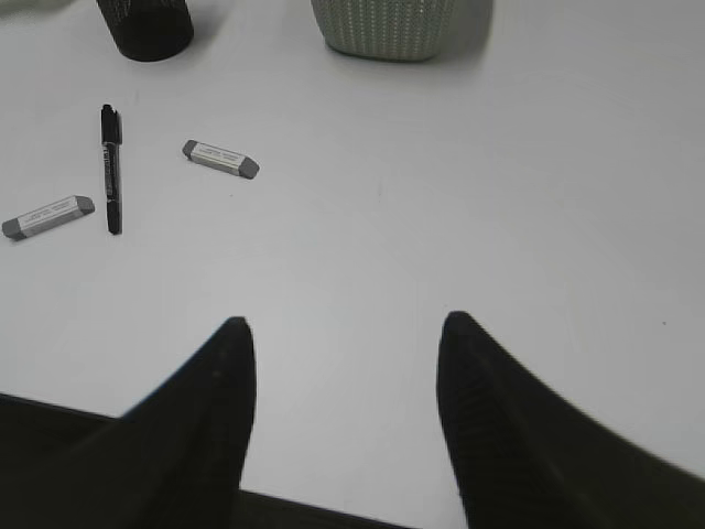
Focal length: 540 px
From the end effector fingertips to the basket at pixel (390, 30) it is 17 inches.
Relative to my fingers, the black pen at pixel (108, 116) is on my left.
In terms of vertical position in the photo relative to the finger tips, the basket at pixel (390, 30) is further up.
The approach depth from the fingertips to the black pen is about 15 inches.
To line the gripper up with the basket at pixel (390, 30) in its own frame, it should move 2 inches to the right and 2 inches up.
